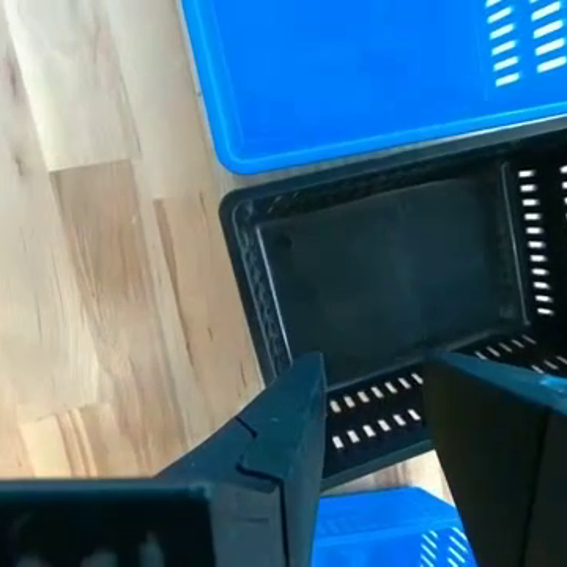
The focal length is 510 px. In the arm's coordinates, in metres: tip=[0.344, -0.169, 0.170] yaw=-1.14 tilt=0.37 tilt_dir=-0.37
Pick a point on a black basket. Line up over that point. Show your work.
Black basket: at (419, 252)
Spot straight below the gripper: (259, 286)
Error right in the picture: about 0.082 m
Error up in the picture: about 0.018 m
Picture right, in the arm's axes = (cos(yaw), sin(yaw)) = (cos(-1.14), sin(-1.14)) = (0.418, -0.909)
Picture up, in the arm's axes = (-sin(yaw), cos(yaw)) = (0.909, 0.418)
Move = error right * picture right + error up * picture up = 0.082 * (0.418, -0.909) + 0.018 * (0.909, 0.418) = (0.051, -0.067) m
Goal = tip + move = (0.344, -0.169) + (0.051, -0.067) = (0.395, -0.236) m
Distance to move = sqrt(0.051^2 + (-0.067)^2) = 0.084 m
Lined up before the move (within 0.02 m)? 0.084 >= 0.02, so no
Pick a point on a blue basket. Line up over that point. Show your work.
Blue basket: at (342, 77)
Spot straight below the gripper: (259, 286)
Error right in the picture: about 0.044 m
Error up in the picture: about 0.112 m
Picture right, in the arm's axes = (cos(yaw), sin(yaw)) = (cos(-1.14), sin(-1.14)) = (0.418, -0.909)
Picture up, in the arm's axes = (-sin(yaw), cos(yaw)) = (0.909, 0.418)
Move = error right * picture right + error up * picture up = 0.044 * (0.418, -0.909) + 0.112 * (0.909, 0.418) = (0.120, 0.007) m
Goal = tip + move = (0.344, -0.169) + (0.120, 0.007) = (0.464, -0.162) m
Distance to move = sqrt(0.120^2 + 0.007^2) = 0.120 m
Lined up before the move (within 0.02 m)? 0.120 >= 0.02, so no
